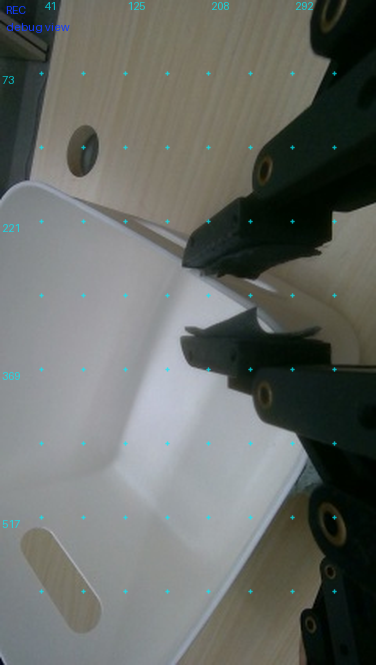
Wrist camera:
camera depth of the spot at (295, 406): 0.061 meters.
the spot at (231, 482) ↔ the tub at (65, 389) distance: 0.153 meters.
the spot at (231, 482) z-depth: 0.270 meters.
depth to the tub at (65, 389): 0.278 meters.
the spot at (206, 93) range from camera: 0.264 meters.
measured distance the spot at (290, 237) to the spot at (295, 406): 0.037 meters.
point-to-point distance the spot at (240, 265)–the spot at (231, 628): 0.333 meters.
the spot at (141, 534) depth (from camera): 0.295 meters.
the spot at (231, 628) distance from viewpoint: 0.286 meters.
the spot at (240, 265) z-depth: 0.089 meters.
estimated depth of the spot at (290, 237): 0.074 meters.
